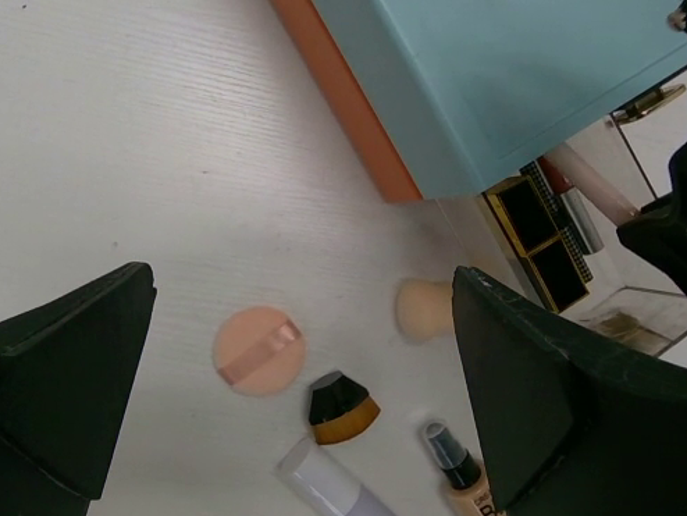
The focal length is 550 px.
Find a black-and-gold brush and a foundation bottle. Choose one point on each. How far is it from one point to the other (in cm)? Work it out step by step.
Black-and-gold brush: pixel (342, 410), depth ~ 35.3 cm
Foundation bottle: pixel (469, 502), depth ~ 35.5 cm
Difference in the image plane ~ 10.4 cm
Depth difference = 35.5 - 35.3 = 0.2 cm
Total distance = sqrt(difference in the image plane**2 + depth difference**2) = sqrt(10.4**2 + 0.2**2) = 10.4 cm
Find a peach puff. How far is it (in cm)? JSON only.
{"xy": [259, 352], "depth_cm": 35.9}
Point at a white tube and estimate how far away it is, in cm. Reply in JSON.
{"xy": [335, 498], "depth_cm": 34.7}
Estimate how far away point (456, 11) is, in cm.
23.8
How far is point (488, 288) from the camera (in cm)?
12.1
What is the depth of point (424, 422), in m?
0.386
